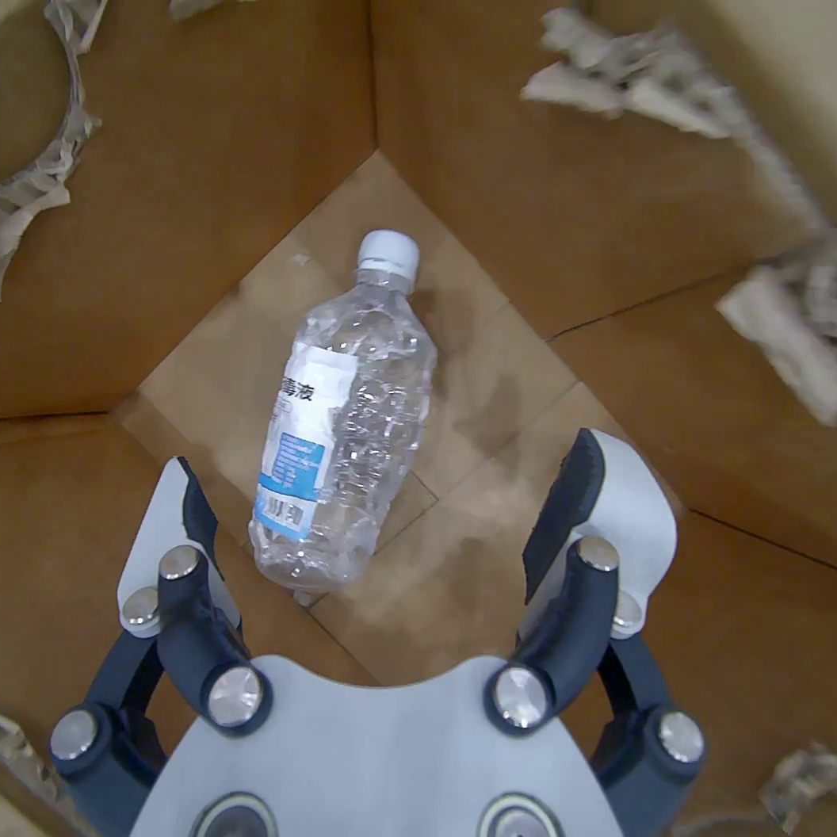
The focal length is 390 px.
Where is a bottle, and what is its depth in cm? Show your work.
Position in the image: (353, 399)
Opposite edges: (302, 591), (397, 232)
Span in the image = sqrt((397 - 302)^2 + (591 - 232)^2) = 371 px
Actual span ≈ 18.5 cm
Depth = focal length * actual span / span in the image = 390 * 18.5 / 371 = 19.4 cm
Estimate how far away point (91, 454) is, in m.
0.198
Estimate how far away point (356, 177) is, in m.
0.221
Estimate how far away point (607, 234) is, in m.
0.121
